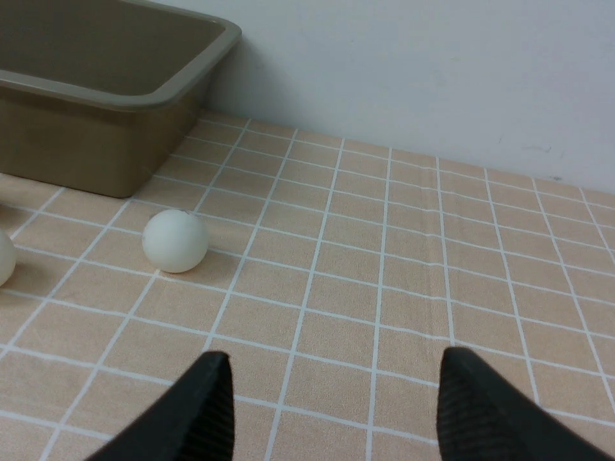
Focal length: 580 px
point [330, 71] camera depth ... 557 mm.
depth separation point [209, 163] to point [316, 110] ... 80 mm.
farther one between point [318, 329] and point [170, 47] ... Point [170, 47].
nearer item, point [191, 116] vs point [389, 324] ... Point [389, 324].
